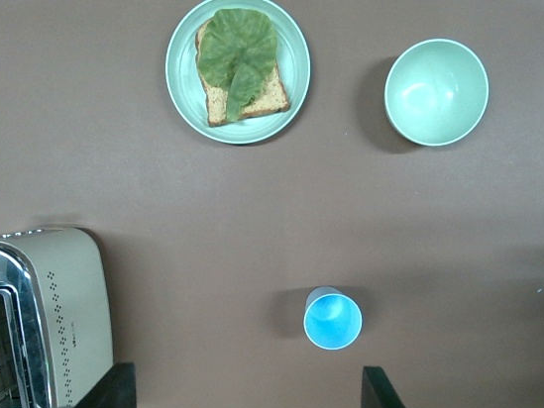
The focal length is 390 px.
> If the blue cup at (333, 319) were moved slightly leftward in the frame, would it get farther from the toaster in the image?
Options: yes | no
no
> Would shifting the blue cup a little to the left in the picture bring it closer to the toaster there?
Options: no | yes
yes
